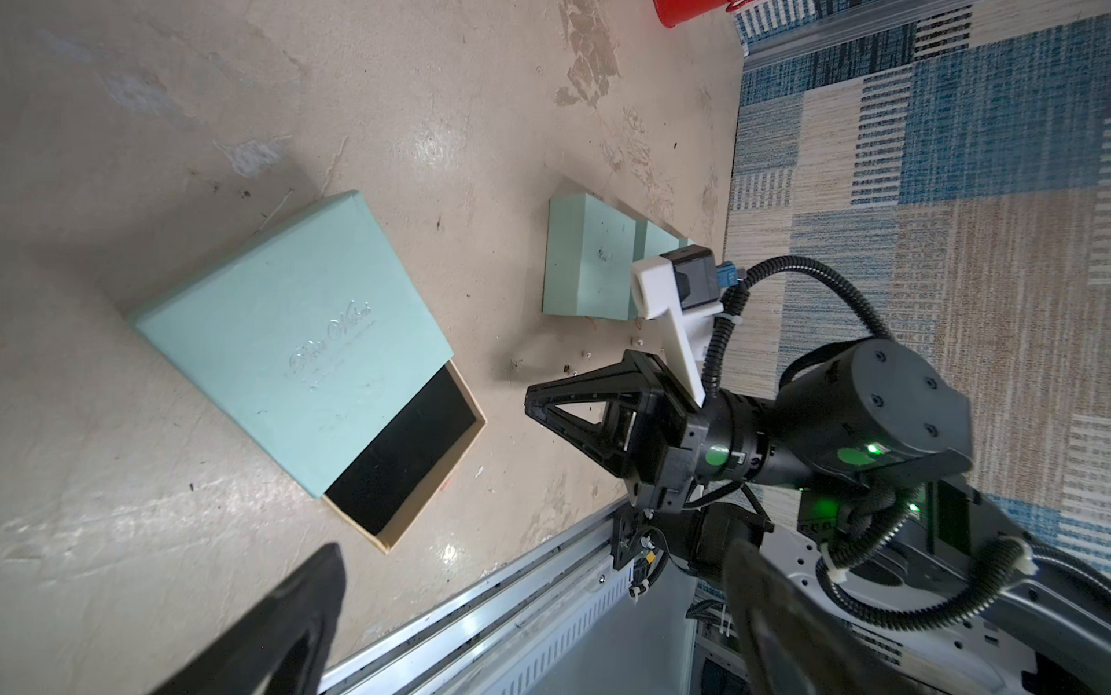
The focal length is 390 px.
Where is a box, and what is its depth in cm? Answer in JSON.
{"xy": [306, 339], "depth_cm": 15.0}
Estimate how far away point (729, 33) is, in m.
0.632
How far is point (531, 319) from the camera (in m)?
0.314
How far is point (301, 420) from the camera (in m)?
0.152
